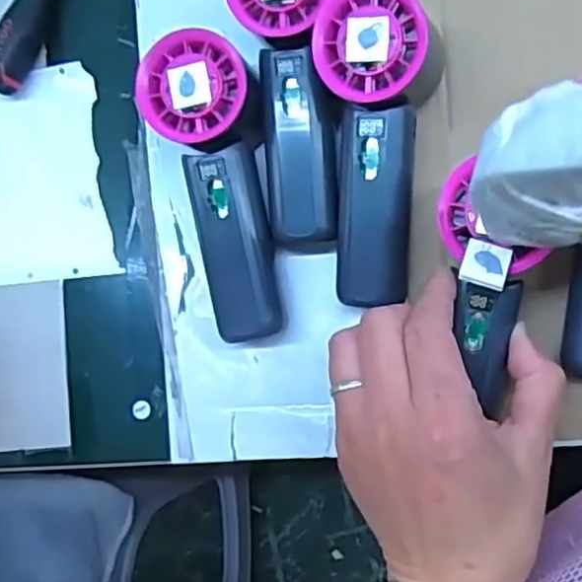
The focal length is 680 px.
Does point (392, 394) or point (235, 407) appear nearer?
point (392, 394)

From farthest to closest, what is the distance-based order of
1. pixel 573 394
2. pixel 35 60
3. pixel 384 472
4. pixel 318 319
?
pixel 35 60, pixel 318 319, pixel 573 394, pixel 384 472

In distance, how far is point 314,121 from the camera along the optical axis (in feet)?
1.15

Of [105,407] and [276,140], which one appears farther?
[105,407]

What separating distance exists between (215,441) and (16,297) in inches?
5.75

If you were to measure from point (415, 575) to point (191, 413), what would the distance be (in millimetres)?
163

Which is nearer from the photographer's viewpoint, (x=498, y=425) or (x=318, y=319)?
(x=498, y=425)

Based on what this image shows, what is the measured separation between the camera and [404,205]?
34.1 centimetres

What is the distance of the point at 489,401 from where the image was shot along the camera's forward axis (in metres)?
0.31

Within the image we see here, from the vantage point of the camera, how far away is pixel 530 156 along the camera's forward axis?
0.628 feet

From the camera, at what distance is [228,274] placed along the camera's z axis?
359 mm

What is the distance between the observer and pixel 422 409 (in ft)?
0.88

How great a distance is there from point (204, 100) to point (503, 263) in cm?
16.9

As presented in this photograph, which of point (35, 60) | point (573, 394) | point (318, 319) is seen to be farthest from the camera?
point (35, 60)

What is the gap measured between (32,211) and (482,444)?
305 millimetres

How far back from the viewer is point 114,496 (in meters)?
0.73

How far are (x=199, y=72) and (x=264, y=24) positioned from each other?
0.04m

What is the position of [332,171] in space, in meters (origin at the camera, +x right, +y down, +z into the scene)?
(0.023, -0.063, 0.354)

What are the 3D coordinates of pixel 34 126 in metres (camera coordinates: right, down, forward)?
(-0.153, -0.100, 0.433)

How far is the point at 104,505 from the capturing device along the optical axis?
0.71 m

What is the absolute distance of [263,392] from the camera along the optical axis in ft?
1.26

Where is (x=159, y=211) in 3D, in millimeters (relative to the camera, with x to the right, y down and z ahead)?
(-74, -46, 407)

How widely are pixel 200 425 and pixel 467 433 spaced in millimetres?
180
